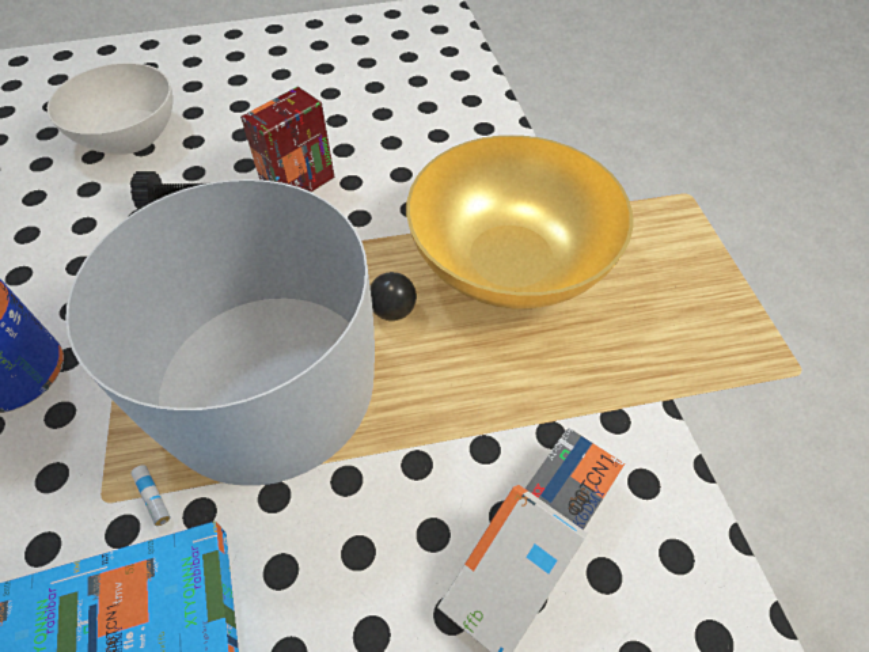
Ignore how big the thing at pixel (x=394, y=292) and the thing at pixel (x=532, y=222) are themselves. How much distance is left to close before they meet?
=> approx. 2 cm
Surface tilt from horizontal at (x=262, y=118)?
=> approx. 0 degrees
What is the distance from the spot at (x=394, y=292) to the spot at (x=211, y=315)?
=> approx. 15 cm
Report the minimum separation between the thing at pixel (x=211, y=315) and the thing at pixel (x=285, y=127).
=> approx. 10 cm
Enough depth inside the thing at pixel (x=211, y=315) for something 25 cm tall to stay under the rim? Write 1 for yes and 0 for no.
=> 0
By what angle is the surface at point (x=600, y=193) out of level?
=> approx. 69 degrees
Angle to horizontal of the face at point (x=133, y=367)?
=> approx. 86 degrees
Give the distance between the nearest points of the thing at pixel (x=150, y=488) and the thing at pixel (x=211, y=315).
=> approx. 2 cm
